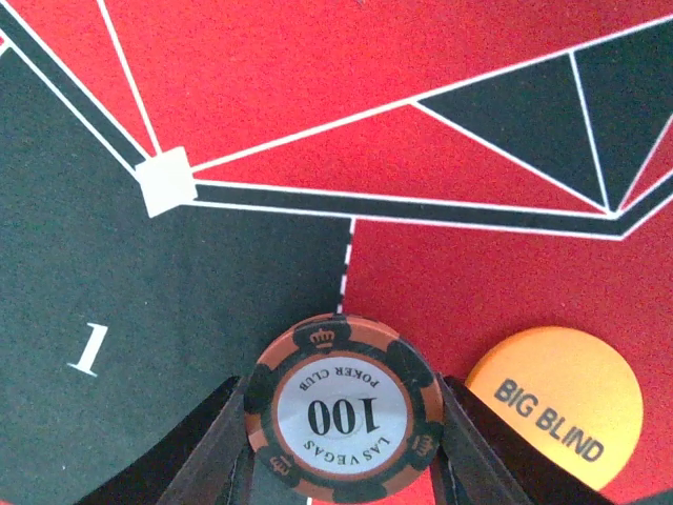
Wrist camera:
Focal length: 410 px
In the real scene, pixel column 183, row 194 and pixel column 587, row 254 are separated by 10 cm, point to point.
In the real scene, pixel column 644, row 322 and pixel column 636, row 423 are separated by 3 cm, point to point.
In the real scene, pixel column 427, row 133 and pixel column 276, row 455 are separated by 8 cm, point to point.
Comparing pixel column 644, row 322 with pixel column 276, row 455, the nearer to the camera is pixel column 276, row 455.
Of pixel column 636, row 423 and pixel column 305, row 477, the camera is farther from pixel column 636, row 423.
